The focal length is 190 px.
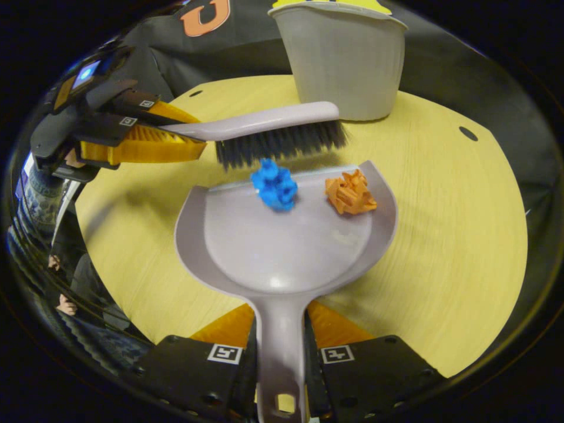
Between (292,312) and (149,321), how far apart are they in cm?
24.0

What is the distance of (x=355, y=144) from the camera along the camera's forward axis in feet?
0.902

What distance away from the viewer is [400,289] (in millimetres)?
162

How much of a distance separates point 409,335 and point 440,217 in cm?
17.9

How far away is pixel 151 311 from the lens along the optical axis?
18.7cm

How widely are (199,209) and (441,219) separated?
31.7cm

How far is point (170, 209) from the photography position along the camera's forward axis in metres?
0.266

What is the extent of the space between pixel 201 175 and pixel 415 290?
1.169 ft

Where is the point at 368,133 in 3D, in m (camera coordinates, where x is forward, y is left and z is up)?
(0.285, -0.154, 0.160)

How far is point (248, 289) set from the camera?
0.164 m

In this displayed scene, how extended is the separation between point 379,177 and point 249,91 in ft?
1.607

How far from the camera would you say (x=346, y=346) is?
0.067 metres

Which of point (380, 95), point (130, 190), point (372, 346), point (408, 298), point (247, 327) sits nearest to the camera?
point (372, 346)

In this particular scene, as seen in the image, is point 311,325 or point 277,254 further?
point 277,254

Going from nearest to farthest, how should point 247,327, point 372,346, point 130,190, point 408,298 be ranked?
point 372,346 < point 247,327 < point 408,298 < point 130,190

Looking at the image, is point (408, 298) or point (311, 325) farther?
point (408, 298)

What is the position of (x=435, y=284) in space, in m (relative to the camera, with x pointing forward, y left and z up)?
(0.152, -0.181, -0.097)

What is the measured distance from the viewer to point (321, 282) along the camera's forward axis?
0.529 feet

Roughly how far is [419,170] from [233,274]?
30.8 centimetres

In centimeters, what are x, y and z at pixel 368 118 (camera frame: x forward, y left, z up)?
(28.1, -15.8, 19.4)

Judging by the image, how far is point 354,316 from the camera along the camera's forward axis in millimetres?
158

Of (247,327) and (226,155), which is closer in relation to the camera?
(247,327)

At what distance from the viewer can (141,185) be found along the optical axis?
12.39 inches
